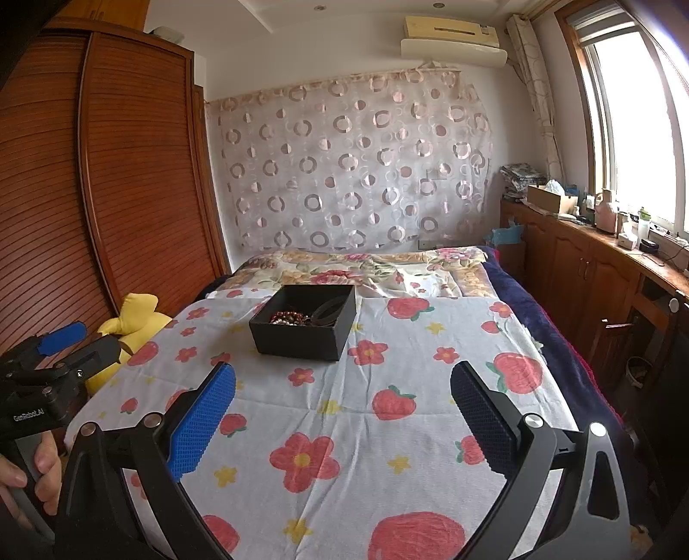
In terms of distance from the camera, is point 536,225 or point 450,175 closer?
point 536,225

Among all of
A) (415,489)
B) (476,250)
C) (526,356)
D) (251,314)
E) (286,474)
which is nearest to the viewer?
(415,489)

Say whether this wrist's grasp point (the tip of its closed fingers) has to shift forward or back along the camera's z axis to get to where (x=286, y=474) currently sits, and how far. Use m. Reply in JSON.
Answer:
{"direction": "forward", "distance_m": 0.074}

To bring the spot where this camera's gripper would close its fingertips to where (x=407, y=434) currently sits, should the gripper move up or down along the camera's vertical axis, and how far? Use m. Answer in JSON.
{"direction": "down", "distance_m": 0.108}

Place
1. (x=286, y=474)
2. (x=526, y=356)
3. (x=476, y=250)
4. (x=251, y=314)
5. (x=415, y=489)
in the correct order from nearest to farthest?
(x=415, y=489) → (x=286, y=474) → (x=526, y=356) → (x=251, y=314) → (x=476, y=250)

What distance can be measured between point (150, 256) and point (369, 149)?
1.702 metres

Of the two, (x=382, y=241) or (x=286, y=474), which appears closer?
(x=286, y=474)

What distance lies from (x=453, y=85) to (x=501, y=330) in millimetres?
2139

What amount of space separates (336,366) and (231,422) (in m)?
0.154

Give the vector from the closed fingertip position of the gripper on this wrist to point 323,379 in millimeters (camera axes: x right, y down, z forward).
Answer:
(-27, 76, 194)

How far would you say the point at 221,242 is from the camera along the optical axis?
7.396 ft

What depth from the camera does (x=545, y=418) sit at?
0.204 meters

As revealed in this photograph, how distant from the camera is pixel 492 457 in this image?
0.062 meters

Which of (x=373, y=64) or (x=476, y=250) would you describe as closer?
(x=476, y=250)

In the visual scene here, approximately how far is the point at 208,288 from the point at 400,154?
1668 millimetres

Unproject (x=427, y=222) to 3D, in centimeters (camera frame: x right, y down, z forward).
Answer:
(69.3, -56.7, 206.6)

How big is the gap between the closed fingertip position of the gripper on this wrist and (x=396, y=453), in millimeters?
155

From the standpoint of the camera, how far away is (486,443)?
6.8cm

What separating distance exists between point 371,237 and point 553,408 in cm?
206.2

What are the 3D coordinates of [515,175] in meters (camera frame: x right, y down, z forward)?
(1.361, -0.918, 1.637)

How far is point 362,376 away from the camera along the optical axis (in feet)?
1.055

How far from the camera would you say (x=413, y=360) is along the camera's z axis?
33.6 centimetres

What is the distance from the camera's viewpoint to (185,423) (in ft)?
0.211

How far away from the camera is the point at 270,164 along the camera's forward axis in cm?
198.6

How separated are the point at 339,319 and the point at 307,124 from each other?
2026 millimetres

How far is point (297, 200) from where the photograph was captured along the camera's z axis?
83.05 inches

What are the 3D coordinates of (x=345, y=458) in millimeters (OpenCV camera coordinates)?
(1, 161, 218)
